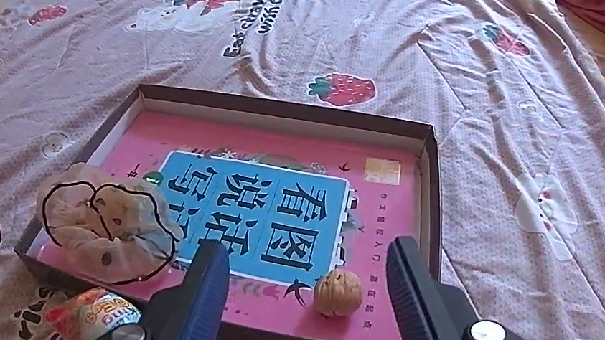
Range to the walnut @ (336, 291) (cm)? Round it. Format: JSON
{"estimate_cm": 27}

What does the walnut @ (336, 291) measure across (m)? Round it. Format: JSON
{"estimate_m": 0.03}

